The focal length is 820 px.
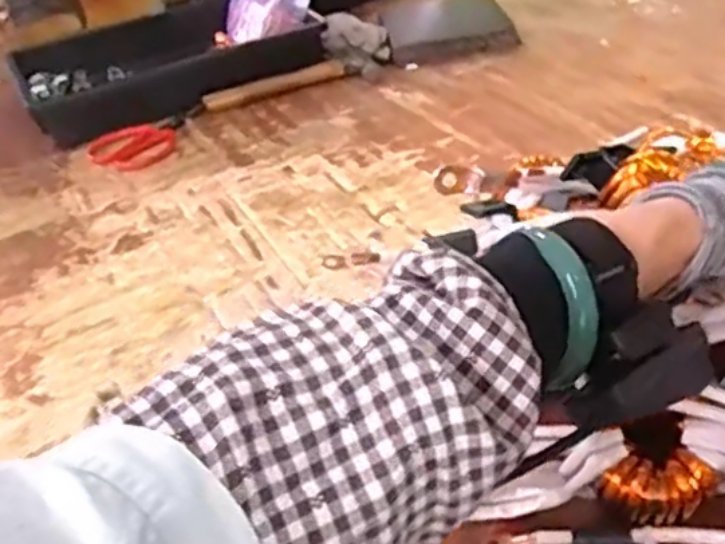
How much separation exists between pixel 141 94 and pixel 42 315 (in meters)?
0.387

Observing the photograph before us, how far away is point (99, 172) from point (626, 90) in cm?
58.7

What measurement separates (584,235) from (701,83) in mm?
637

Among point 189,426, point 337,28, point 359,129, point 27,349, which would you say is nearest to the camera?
point 189,426

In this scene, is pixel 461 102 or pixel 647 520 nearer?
pixel 647 520

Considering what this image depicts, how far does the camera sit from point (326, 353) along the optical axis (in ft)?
0.858

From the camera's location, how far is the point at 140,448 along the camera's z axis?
22.7 cm

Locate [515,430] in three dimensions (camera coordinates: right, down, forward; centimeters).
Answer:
(5.2, 5.3, 26.9)

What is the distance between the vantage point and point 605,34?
3.400 ft

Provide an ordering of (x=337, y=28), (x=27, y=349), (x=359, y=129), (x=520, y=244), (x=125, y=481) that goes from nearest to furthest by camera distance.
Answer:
(x=125, y=481)
(x=520, y=244)
(x=27, y=349)
(x=359, y=129)
(x=337, y=28)

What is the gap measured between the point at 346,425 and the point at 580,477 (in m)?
0.220

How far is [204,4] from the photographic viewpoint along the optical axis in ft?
4.119

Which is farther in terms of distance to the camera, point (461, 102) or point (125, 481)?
point (461, 102)

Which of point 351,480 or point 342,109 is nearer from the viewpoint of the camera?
point 351,480

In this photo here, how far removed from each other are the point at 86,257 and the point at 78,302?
74mm

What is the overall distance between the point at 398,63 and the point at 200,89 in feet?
0.809

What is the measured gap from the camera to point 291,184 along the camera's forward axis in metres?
0.835

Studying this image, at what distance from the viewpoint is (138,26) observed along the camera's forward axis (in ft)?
3.974

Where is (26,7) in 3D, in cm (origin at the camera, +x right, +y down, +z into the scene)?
(-49.2, -39.1, 128.4)

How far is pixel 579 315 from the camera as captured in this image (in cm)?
32.1

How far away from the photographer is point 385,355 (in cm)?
25.7

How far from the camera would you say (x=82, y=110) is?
1.006m

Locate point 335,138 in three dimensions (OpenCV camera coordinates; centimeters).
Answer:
(-2.7, -14.4, 90.2)
